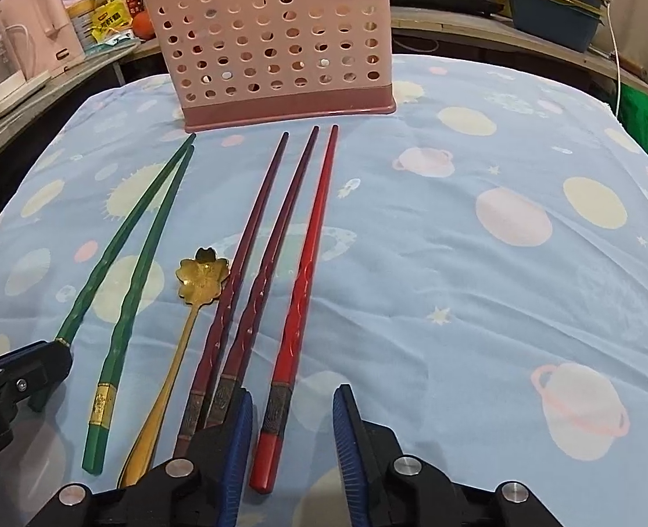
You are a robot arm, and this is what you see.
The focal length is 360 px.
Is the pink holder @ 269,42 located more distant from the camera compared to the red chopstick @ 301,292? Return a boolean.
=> True
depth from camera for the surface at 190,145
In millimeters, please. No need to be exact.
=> 268mm
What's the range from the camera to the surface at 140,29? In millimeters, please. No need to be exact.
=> 613mm
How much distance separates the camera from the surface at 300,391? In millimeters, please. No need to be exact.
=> 126mm
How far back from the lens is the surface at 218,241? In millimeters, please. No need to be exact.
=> 187mm
